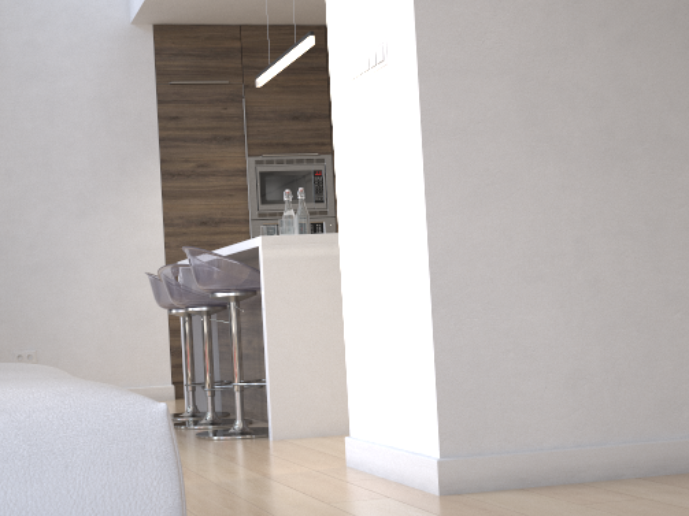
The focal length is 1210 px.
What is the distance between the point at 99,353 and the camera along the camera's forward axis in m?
7.78

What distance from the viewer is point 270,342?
16.5 feet

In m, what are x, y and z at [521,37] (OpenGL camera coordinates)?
(0.49, 0.62, -3.49)

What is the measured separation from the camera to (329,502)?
3.27 metres

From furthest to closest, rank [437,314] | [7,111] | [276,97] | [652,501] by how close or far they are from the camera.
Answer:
[276,97] > [7,111] > [437,314] > [652,501]

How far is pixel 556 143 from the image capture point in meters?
3.51

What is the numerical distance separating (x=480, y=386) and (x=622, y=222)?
640mm

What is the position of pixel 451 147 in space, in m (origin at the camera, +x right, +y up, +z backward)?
(0.29, 0.31, -3.41)

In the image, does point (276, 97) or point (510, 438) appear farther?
point (276, 97)

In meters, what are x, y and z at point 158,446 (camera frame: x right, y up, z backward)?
(-0.24, -0.24, -1.53)

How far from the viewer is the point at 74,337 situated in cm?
774

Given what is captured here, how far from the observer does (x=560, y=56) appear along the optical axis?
3528mm

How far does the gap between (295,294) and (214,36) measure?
3569 mm

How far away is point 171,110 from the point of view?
8039 mm

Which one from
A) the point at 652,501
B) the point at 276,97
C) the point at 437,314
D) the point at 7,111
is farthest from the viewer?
the point at 276,97

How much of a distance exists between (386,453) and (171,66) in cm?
493

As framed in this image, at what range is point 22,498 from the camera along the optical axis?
1458mm

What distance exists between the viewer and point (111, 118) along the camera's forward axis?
7.90 m

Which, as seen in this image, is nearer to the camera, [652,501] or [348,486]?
[652,501]

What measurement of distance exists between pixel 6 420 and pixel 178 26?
687cm

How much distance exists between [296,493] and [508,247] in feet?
3.02

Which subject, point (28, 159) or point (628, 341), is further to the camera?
point (28, 159)

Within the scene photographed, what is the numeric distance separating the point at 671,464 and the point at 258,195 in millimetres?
4992
